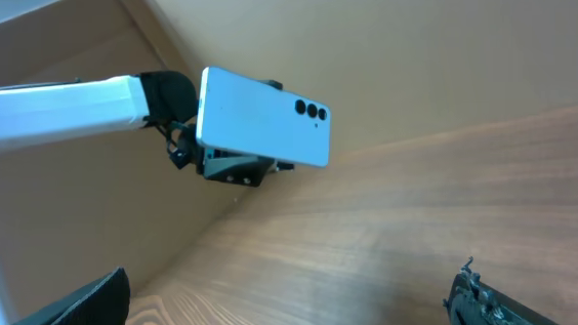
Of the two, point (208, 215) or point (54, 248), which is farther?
point (208, 215)

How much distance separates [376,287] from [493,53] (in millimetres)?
419

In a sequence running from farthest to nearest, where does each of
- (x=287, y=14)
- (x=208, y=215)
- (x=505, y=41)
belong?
(x=208, y=215)
(x=287, y=14)
(x=505, y=41)

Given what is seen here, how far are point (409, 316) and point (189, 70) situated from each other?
3.302 ft

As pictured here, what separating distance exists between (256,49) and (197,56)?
0.285 meters

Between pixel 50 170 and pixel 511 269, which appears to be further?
pixel 50 170

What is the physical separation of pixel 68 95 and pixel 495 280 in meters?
0.493

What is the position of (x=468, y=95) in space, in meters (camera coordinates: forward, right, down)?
(0.604, 0.329, -0.122)

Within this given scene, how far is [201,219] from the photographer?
1030 millimetres

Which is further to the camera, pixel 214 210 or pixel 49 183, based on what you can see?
pixel 214 210

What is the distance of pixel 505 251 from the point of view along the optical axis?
36.0 centimetres

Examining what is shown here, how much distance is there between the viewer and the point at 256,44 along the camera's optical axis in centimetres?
85.9

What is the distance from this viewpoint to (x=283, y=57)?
83.1 centimetres

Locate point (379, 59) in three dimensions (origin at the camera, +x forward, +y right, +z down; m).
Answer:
(0.672, 0.183, -0.207)

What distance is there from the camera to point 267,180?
3.502 ft

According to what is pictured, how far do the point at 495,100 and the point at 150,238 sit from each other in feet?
2.948

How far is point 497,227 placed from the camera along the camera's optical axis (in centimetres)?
39.5

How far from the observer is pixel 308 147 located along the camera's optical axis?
1.114ft

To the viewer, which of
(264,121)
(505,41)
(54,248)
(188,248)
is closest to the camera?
(264,121)

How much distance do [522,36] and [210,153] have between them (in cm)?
49.3

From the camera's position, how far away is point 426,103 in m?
0.665

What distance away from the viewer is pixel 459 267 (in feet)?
1.239

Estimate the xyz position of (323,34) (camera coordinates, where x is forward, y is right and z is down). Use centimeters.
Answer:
(71.5, 7.4, -27.5)
